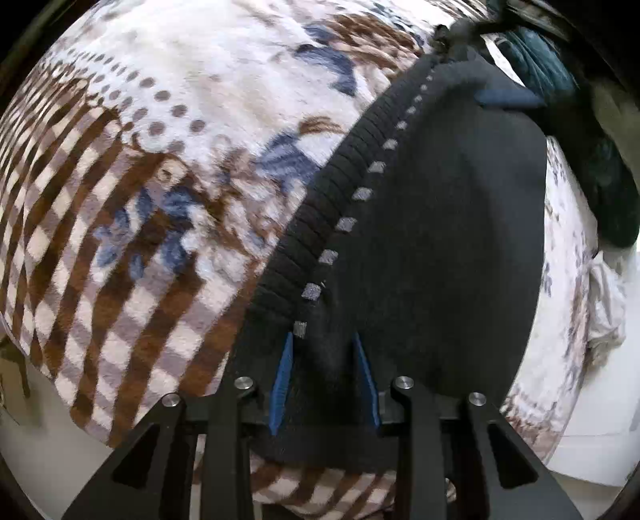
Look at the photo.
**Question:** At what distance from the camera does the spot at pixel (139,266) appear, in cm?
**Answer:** about 10.4 cm

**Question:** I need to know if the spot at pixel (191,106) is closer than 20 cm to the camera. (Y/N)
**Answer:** Y

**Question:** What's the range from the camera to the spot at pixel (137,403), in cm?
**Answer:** about 9.6 cm

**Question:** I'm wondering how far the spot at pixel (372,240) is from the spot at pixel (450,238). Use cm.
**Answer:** about 7.2 cm

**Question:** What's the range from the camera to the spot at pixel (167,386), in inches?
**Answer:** about 4.1 in

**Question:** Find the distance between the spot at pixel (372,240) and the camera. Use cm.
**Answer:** about 14.4 cm

